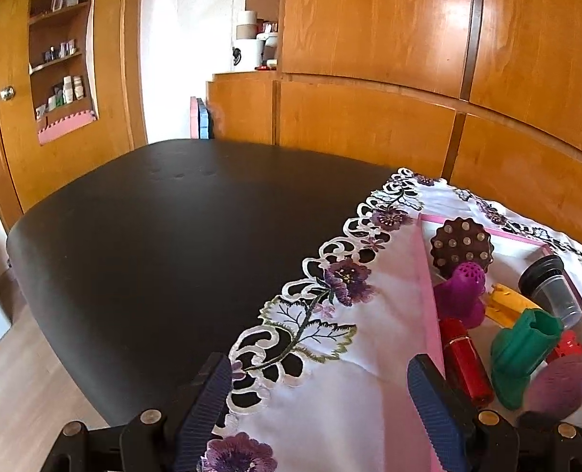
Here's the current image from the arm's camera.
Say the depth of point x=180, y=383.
17.8 cm
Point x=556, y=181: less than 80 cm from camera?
yes
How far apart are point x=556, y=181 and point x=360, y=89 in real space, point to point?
42.8 cm
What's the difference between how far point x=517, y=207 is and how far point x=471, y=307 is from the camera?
24.7 cm
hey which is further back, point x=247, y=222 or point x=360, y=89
point x=360, y=89
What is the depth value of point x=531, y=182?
42.0 cm
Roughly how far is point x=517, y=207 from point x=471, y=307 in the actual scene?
40.3 cm
